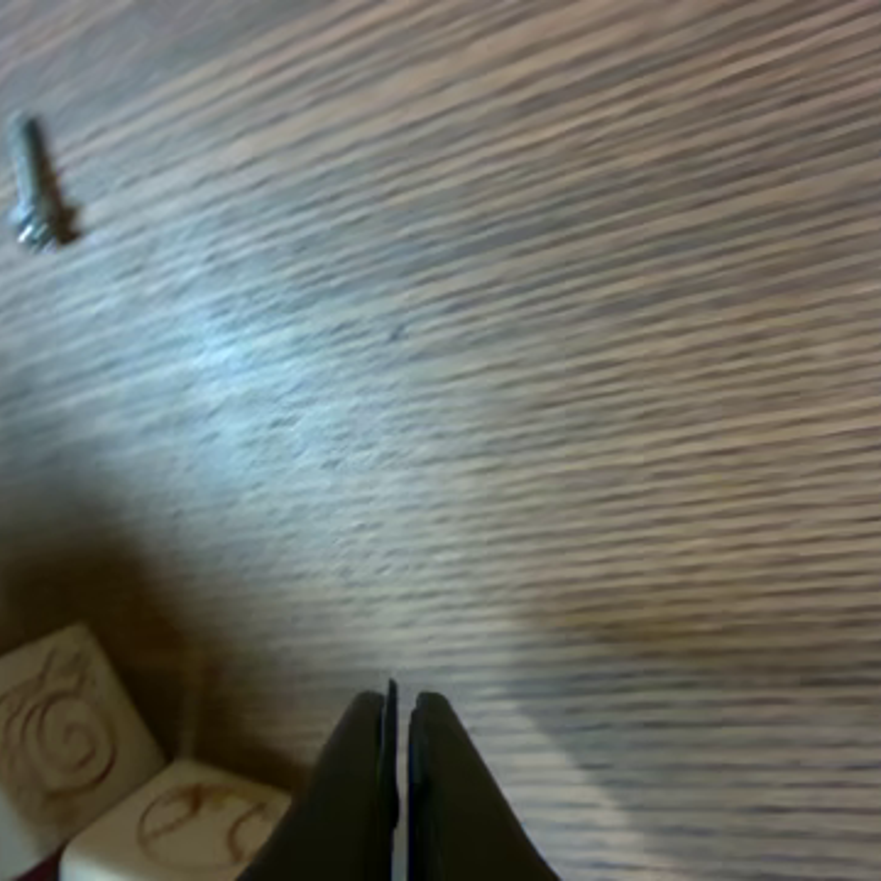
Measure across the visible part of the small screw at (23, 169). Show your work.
Actual size ~ 2.3 cm
Opposite edges: (8, 124), (50, 247)
Size in the image = sqrt((50 - 8)**2 + (247 - 124)**2) = 130 px
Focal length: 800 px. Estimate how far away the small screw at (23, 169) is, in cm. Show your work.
Depth = focal length * actual size / size in the image = 800 * 2.3 / 130 = 14.2 cm
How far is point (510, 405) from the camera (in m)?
0.107
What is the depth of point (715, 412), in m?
0.097
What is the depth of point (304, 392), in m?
0.120
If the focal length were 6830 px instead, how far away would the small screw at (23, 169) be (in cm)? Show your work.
Depth = focal length * actual size / size in the image = 6830 * 2.3 / 130 = 120.8 cm
